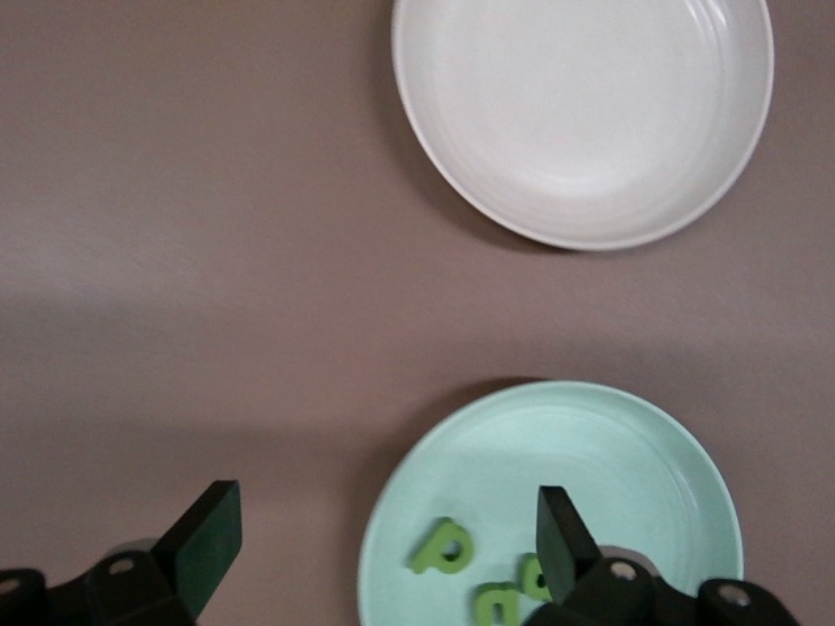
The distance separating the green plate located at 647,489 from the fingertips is 17 cm.
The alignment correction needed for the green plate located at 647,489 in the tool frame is 13 cm right and 4 cm down.
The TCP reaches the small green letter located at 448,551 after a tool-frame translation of 2 cm right, 7 cm down and 10 cm forward.
